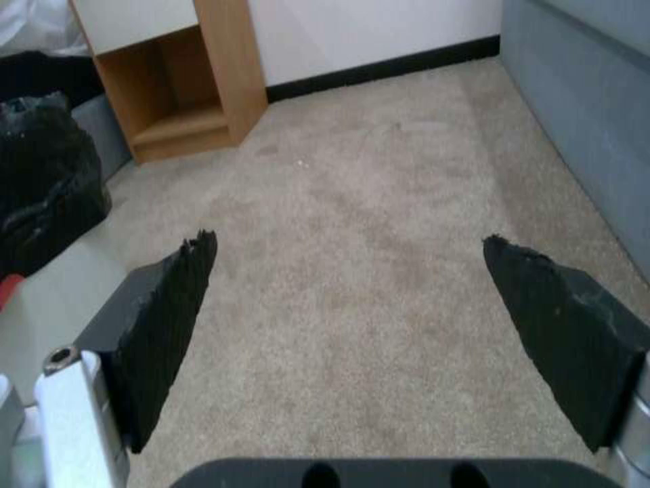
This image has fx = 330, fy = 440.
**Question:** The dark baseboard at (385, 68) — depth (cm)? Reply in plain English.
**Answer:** Roughly 117 cm from the viewpoint.

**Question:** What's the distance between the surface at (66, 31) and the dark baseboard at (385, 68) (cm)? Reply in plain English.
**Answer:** Estimated: 99 cm.

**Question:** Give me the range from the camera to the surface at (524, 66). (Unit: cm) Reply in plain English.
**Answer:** Looks like 79 cm.

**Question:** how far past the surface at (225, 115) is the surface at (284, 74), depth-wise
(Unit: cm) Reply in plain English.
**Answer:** 24 cm.

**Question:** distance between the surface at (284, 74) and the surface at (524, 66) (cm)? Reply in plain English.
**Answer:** ~80 cm

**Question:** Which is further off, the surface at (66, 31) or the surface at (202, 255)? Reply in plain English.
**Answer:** I think the surface at (66, 31).

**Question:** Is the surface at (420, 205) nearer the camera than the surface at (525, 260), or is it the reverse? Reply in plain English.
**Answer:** The surface at (525, 260), I think.

